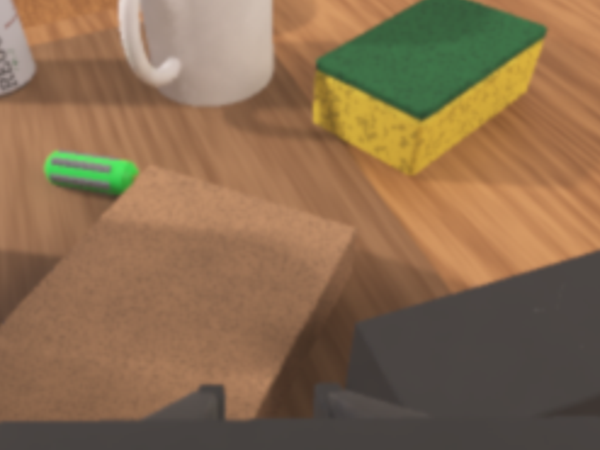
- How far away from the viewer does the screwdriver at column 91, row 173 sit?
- 30.1 centimeters
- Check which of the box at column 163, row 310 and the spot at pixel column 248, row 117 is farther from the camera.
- The spot at pixel column 248, row 117
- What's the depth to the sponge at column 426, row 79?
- 31.7 centimeters
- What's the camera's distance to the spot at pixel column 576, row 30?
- 43.9 centimeters
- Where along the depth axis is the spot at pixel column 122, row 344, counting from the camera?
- 21.1 centimeters
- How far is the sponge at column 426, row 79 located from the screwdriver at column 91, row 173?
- 17.9 centimeters
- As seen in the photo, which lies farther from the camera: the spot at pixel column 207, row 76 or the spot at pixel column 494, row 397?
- The spot at pixel column 207, row 76
